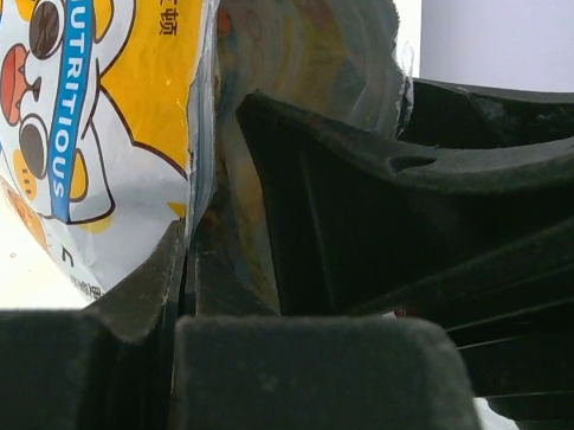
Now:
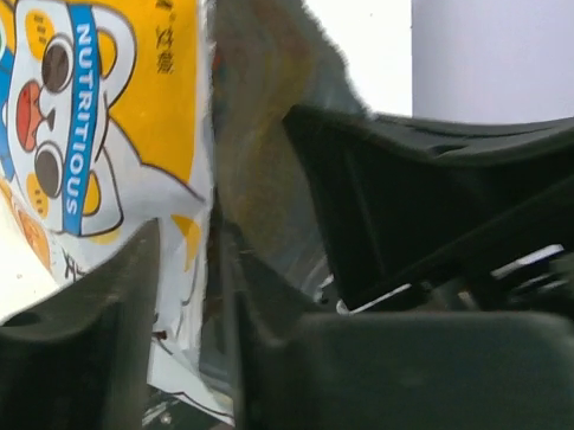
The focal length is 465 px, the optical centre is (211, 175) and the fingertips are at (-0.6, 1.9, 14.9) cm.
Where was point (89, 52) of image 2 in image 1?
[82, 11]
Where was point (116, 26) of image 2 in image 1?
out of view
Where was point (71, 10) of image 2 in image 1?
out of view
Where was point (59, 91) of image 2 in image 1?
[47, 57]
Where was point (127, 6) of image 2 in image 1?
out of view
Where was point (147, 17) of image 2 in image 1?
out of view
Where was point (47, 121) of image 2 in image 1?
[33, 91]
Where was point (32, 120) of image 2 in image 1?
[16, 89]
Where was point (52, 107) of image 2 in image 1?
[39, 74]
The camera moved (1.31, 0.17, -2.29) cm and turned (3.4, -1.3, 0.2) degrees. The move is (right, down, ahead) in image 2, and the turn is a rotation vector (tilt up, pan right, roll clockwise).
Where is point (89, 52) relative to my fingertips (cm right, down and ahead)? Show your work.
Match in image 1: (82, 11)
Lens distortion: small
Corrected for the turn = (82, 11) rotated by (-3.4, 1.3, -0.2) degrees = (95, 43)
Disparity in y = 43 - 52 = -9 px, too small to triangulate
Depth ≈ 15.8 cm
Right of the camera = (x - centre x) · depth / focal length = (89 - 211) · 15.8 / 465 = -4.1 cm
Down from the camera = (y - centre y) · depth / focal length = (52 - 175) · 15.8 / 465 = -4.2 cm
From the fingertips = (right, down, depth) - fingertips = (-4.1, -4.2, 15.8) - (-0.6, 1.9, 14.9) = (-3.5, -6.1, 0.9) cm
Between the fingers? no
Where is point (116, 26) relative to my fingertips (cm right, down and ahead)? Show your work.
Match in image 1: out of view, so can't triangulate
Depth ≈ 14.9 cm
Right of the camera = (x - centre x) · depth / focal length = (116 - 211) · 14.9 / 465 = -3.0 cm
Down from the camera = (y - centre y) · depth / focal length = (26 - 175) · 14.9 / 465 = -4.8 cm
From the fingertips = (right, down, depth) - fingertips = (-3.0, -4.8, 14.9) - (-0.6, 1.9, 14.9) = (-2.4, -6.7, 0.0) cm
Between the fingers? no
